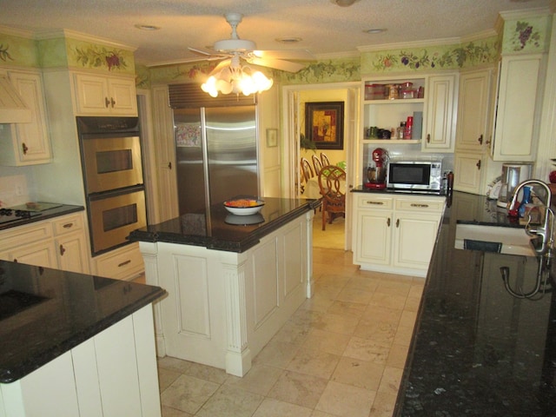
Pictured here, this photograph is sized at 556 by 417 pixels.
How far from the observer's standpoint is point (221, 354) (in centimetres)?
268

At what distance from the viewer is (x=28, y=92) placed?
351 cm

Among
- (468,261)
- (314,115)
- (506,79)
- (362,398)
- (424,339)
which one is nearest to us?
(424,339)

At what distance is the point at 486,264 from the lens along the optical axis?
1.94m

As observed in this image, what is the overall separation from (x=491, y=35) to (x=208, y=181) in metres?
3.41

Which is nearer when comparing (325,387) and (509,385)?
(509,385)

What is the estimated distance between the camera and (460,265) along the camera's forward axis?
1.94m

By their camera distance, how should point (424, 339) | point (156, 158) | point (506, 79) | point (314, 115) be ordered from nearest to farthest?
point (424, 339) < point (506, 79) < point (156, 158) < point (314, 115)

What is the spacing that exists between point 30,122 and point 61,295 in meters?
2.43

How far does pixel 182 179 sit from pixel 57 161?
1.76 metres

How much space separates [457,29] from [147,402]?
3729mm

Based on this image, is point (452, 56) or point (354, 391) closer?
point (354, 391)

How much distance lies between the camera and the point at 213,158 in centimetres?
510

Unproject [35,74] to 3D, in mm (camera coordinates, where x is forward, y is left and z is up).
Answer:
(3561, 2124, 1174)

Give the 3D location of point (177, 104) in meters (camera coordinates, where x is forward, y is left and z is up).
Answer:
(5.17, 1.27, 1.32)

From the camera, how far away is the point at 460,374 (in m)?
1.05

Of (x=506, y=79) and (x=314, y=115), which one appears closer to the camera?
(x=506, y=79)

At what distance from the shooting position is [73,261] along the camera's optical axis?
12.0 feet

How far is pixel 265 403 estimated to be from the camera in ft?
7.77

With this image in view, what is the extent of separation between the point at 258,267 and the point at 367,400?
1051 millimetres

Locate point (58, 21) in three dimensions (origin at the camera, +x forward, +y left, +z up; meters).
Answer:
(3.14, 1.69, 1.45)

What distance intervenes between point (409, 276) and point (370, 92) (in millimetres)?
2040

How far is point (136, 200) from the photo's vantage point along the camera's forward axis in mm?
4277
